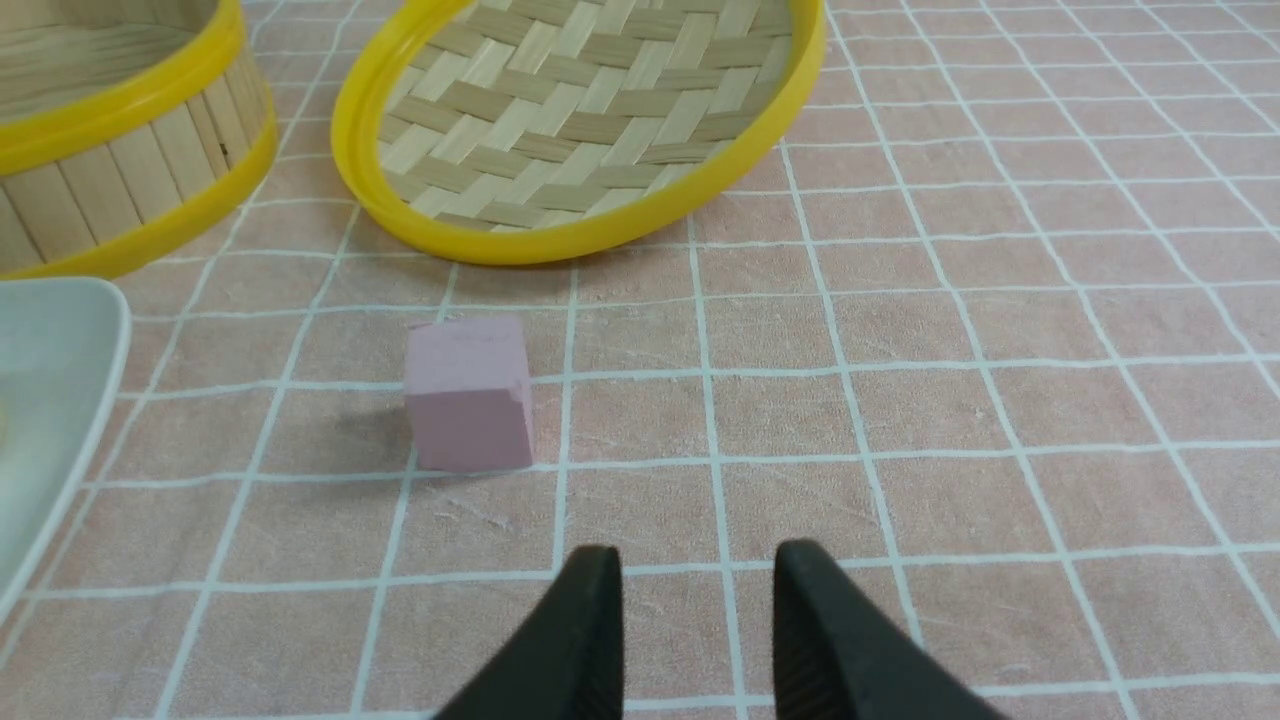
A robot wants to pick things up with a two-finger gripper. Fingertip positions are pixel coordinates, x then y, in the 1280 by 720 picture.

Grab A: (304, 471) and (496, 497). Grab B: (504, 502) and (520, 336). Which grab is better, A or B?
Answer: B

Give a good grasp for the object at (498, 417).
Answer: [[387, 424], [564, 406]]

